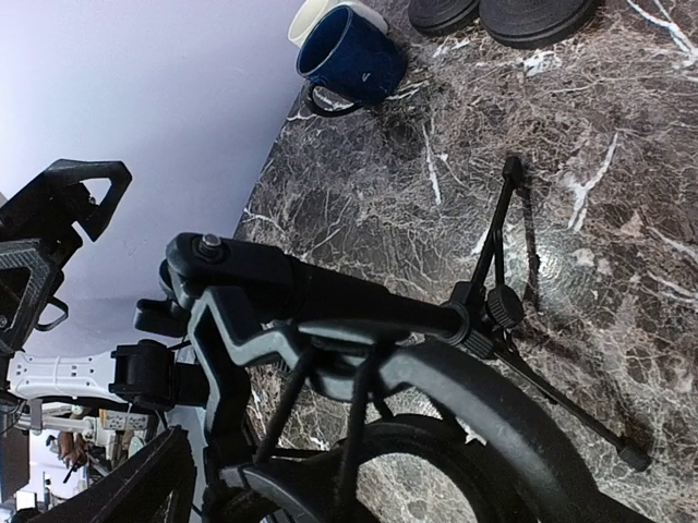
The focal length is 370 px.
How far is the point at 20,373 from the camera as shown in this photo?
37.4 cm

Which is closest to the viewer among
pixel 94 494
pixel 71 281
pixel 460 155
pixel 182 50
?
pixel 94 494

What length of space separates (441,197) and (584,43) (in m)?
0.169

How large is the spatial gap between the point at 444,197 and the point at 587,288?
13.3 cm

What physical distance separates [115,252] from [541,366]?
61.6cm

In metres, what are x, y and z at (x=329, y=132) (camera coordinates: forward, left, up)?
(0.439, 0.011, 0.159)

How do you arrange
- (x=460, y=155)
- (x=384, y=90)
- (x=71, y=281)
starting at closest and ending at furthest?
(x=460, y=155)
(x=384, y=90)
(x=71, y=281)

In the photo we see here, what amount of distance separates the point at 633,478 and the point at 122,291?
2.309 feet

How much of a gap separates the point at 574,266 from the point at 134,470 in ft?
0.737

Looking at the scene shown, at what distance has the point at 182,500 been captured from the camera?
0.274 feet

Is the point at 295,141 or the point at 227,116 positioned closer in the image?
the point at 295,141

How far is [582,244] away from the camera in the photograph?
0.187m

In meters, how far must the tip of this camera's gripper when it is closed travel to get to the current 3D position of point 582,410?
0.150

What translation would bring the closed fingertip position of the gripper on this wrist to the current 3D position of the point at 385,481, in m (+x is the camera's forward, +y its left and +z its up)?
(0.157, -0.035, -0.115)

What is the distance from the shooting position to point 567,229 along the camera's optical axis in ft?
0.643

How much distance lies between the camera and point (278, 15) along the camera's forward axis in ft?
1.703

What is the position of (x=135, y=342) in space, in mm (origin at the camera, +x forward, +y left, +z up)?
(635, 390, -154)

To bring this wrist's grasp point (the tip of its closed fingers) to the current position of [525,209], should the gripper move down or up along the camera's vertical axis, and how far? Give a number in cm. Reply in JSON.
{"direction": "up", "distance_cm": 8.6}

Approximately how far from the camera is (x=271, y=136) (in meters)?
0.605

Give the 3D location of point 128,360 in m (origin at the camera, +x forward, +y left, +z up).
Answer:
(0.419, 0.272, -0.126)

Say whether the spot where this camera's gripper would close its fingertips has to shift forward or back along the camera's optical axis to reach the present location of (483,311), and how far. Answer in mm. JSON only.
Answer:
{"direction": "forward", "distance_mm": 89}

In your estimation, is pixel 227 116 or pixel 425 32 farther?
pixel 227 116

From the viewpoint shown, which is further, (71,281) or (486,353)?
(71,281)

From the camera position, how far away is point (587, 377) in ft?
0.546

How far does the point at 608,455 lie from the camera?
14.3 cm

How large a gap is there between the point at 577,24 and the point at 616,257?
0.177m

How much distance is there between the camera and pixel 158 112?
0.501 metres
